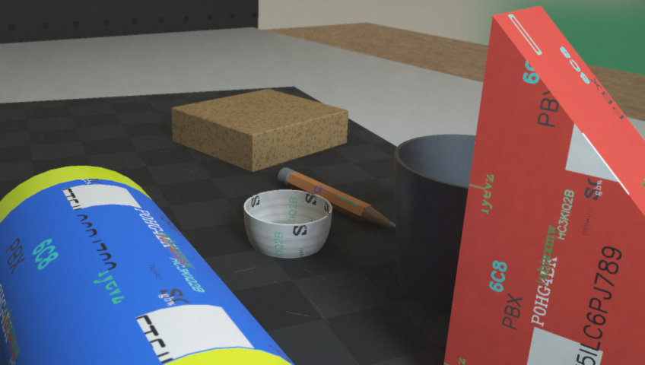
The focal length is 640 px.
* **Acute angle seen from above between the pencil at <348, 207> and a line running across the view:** 48°
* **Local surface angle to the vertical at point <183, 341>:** 87°
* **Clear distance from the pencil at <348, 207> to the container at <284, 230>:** 0.9 in
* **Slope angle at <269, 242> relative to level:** 81°
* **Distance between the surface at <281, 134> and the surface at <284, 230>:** 5.6 in
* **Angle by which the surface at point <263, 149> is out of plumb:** 0°
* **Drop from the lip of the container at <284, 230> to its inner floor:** 0.7 in
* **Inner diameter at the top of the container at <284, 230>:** 1.7 in
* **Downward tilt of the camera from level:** 21°
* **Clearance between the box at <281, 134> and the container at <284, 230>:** 3.1 in
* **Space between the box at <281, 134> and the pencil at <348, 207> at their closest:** 1.0 in
